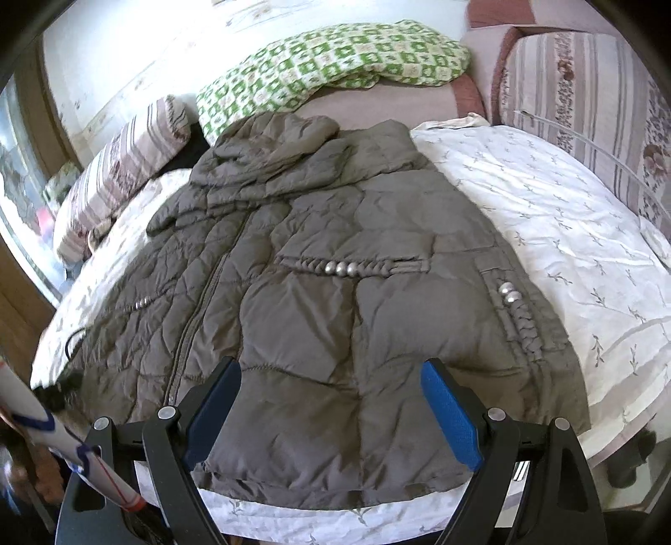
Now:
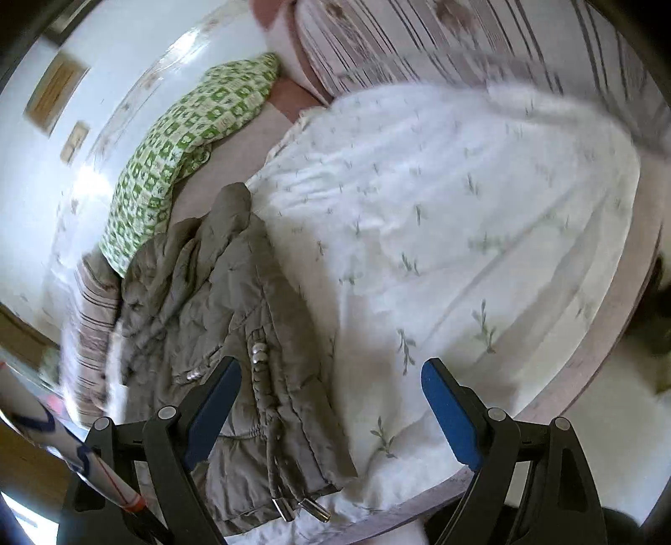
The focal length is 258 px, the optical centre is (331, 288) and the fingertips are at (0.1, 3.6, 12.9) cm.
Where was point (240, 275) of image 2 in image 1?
[453, 205]
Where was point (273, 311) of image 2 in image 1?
[514, 263]
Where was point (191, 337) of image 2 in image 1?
[332, 227]
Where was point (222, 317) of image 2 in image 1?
[412, 230]
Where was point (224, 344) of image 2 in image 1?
[432, 259]
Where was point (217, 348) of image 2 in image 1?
[414, 258]
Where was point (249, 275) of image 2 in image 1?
[471, 213]
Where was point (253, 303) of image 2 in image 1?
[484, 242]
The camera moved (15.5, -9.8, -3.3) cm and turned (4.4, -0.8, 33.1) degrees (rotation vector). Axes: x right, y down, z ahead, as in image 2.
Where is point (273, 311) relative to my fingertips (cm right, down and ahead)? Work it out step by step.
Same point in image 1: (514, 263)
Lens distortion: too large to triangulate
Depth: about 19.4 cm
Right of the camera = (x - centre x) * depth / focal length = (273 - 331) * 19.4 / 258 = -4.4 cm
Down from the camera = (y - centre y) * depth / focal length = (311 - 288) * 19.4 / 258 = 1.7 cm
Offset = (right, down, depth) - fingertips = (-4.4, 1.7, 19.4) - (0.1, 3.6, 12.9) = (-4.5, -1.9, 6.5) cm
Between the fingers? no
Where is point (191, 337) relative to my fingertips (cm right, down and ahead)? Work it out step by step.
Same point in image 1: (332, 227)
Lens distortion: too large to triangulate
Depth: about 29.0 cm
Right of the camera: about -17.8 cm
Down from the camera: about 6.3 cm
Offset = (right, down, depth) - fingertips = (-17.8, 6.3, 29.0) - (0.1, 3.6, 12.9) = (-17.9, 2.7, 16.1) cm
Between the fingers? no
